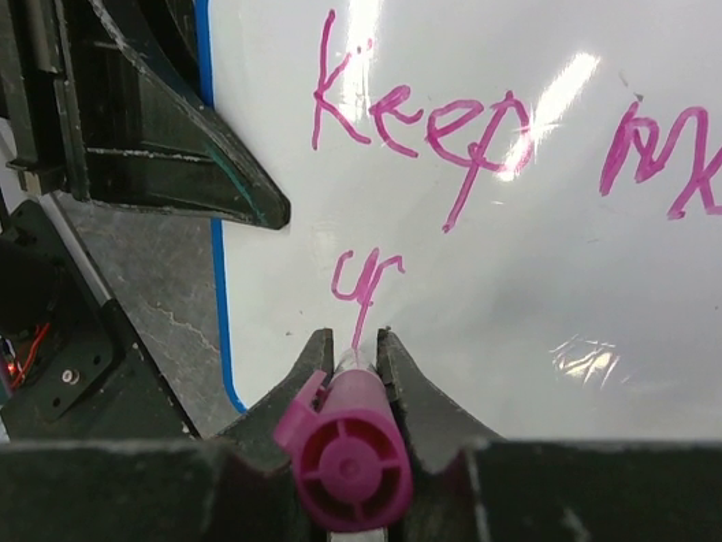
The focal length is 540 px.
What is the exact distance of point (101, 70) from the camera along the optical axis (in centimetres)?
20.4

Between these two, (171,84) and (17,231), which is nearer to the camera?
(171,84)

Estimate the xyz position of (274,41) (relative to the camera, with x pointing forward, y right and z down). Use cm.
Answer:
(19.4, -3.1, -8.3)

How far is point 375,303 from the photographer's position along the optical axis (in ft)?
0.69

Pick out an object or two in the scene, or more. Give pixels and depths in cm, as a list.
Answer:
- short scrawl (364,281): 21.0 cm
- magenta marker (342,464): 7.2 cm

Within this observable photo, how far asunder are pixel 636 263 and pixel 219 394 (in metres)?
0.25

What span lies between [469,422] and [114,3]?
0.19 metres

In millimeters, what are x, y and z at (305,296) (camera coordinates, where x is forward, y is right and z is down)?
(228, -23, 11)

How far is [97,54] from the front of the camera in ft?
0.66

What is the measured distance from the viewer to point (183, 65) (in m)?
0.22

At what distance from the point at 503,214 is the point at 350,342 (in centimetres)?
8.7

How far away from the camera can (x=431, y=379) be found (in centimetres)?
20.9

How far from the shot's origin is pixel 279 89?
199 mm

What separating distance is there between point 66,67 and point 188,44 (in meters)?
0.05

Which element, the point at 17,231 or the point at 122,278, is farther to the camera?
the point at 17,231

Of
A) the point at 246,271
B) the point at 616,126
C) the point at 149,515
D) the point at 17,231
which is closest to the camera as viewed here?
the point at 149,515

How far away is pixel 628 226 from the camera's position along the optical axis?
0.15 metres

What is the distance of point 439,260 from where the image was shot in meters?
0.19
